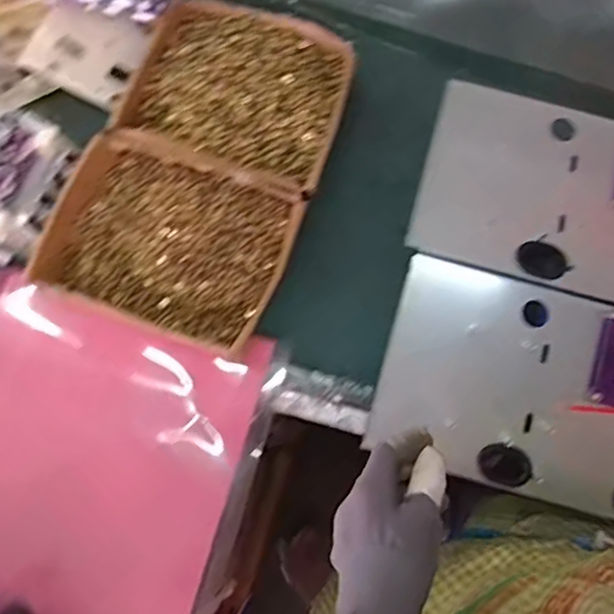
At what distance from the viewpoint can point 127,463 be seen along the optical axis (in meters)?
0.674

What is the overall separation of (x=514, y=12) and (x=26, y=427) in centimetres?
97.7

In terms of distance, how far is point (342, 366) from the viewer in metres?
0.637

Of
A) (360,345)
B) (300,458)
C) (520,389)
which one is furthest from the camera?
(300,458)

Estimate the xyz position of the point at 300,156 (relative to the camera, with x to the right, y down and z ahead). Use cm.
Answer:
(-0.6, -15.8, 64.4)

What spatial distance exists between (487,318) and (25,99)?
56.0cm

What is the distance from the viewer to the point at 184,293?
24.45 inches

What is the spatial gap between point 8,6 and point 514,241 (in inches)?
24.11

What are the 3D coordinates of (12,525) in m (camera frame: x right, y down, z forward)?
(-0.292, 0.216, 0.679)

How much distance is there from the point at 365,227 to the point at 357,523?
34.6 cm

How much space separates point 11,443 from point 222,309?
0.267 meters

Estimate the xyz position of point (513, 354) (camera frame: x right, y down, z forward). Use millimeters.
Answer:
(183, 41, 541)

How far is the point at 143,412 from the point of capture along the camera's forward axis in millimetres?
671

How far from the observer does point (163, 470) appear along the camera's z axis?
66.4 cm

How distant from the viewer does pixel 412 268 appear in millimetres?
542

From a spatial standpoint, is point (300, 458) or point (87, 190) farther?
point (300, 458)

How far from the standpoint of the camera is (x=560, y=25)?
0.971 m

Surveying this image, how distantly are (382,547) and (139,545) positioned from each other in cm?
37.7

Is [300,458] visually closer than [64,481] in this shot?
No

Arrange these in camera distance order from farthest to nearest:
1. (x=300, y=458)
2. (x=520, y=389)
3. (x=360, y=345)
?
(x=300, y=458) > (x=360, y=345) > (x=520, y=389)

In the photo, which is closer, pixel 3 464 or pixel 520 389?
pixel 520 389

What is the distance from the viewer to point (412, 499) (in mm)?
377

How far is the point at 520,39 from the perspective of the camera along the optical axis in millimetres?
1075
